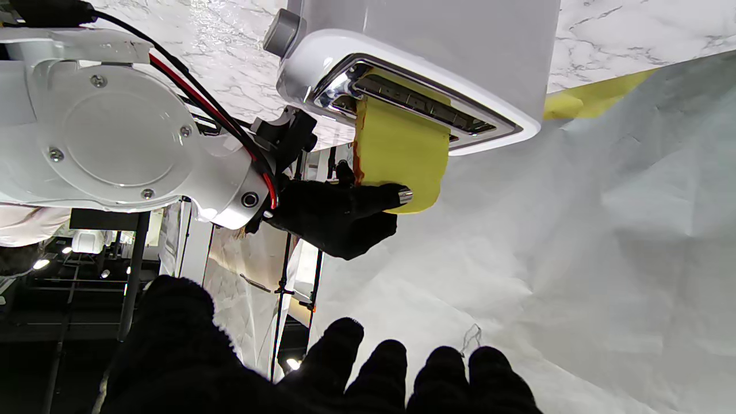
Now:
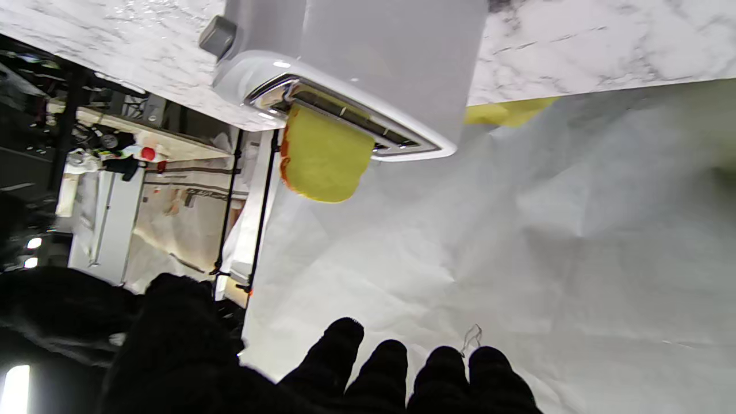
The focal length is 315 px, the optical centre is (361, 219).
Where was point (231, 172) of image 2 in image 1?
hidden
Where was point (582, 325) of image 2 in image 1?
[706, 343]
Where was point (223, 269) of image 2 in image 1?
[287, 287]
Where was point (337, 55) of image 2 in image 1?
[404, 28]
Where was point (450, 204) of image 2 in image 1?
[521, 208]
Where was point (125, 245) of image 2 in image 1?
[202, 268]
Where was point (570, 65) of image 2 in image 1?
[667, 28]
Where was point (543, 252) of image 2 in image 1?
[643, 257]
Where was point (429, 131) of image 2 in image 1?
[509, 108]
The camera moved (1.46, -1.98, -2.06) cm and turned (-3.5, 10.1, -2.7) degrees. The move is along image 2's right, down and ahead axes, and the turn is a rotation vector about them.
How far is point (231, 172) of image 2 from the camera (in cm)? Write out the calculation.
In image 1: hidden, so can't triangulate
Depth ≈ 173.9 cm
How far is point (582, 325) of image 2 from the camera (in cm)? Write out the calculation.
In image 1: (706, 343)
Lens distortion: too large to triangulate
Depth ≈ 61.3 cm
